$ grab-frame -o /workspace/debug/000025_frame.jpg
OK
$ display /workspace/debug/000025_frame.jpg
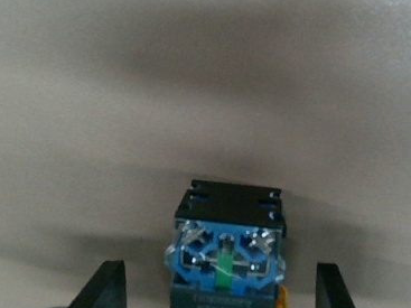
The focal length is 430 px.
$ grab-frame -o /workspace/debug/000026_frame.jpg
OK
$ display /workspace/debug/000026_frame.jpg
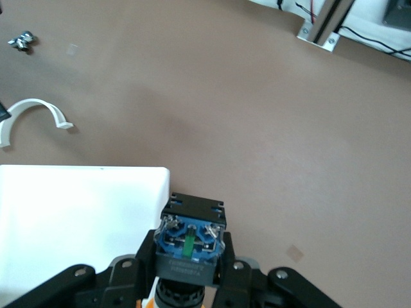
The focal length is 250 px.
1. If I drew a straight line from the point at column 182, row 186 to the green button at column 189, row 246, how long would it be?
Somewhere around 40.9 cm.
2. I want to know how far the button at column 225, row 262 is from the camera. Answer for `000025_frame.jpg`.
Looks like 13.6 cm.
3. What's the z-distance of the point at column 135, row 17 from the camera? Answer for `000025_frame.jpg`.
13.8 cm.
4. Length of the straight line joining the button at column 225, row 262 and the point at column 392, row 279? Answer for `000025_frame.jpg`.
Looks like 6.8 cm.
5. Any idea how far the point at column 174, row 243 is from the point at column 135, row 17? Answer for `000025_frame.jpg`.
7.2 cm or so.
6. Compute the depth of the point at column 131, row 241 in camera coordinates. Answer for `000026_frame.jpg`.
34.8 cm or so.
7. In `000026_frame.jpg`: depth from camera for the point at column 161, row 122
Estimated at 56.5 cm.
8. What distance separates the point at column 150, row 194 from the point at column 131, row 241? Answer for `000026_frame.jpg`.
They're about 7.6 cm apart.
